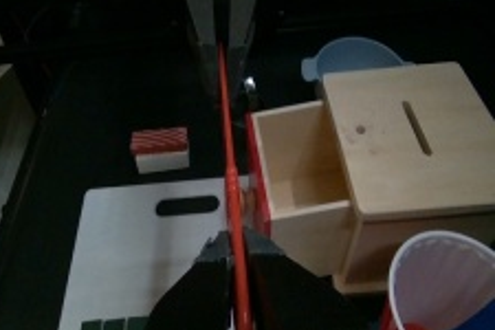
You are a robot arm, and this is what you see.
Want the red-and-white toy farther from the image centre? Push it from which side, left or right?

Right

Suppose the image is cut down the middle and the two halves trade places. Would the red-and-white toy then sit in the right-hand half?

Yes

